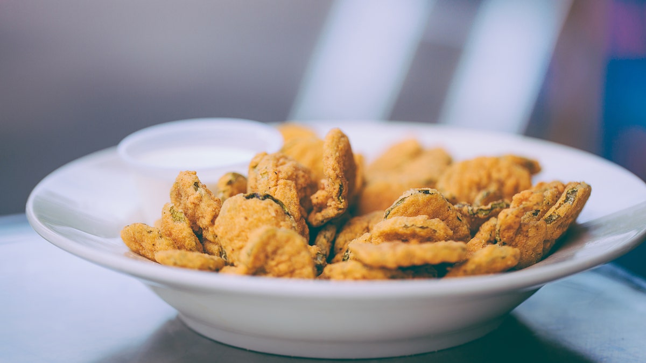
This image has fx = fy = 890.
bigger one? the fried pickle at (408,254) vs the bowl base
Format: JSON
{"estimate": "bowl base"}
How long do you think the white dipping sauce is? Answer in inches. Format: JSON
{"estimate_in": 2.4}
